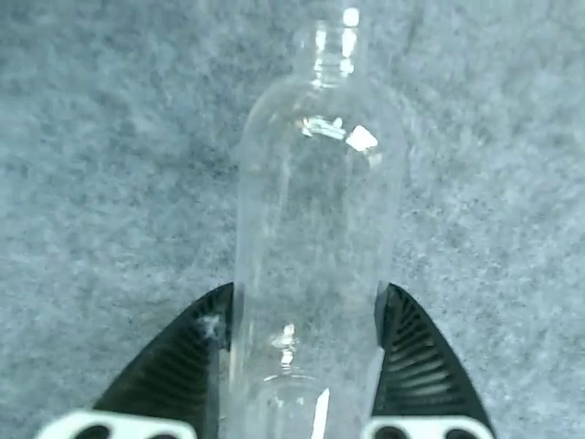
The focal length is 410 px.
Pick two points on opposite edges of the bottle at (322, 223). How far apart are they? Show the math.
Real size ≈ 5.1 cm
Edge pixels: (237, 220), (394, 227)
Apparent size = √((394 − 237)² + (227 − 220)²) = 157 px
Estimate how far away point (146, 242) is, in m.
0.12
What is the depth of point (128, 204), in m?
0.12
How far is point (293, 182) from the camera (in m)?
0.12
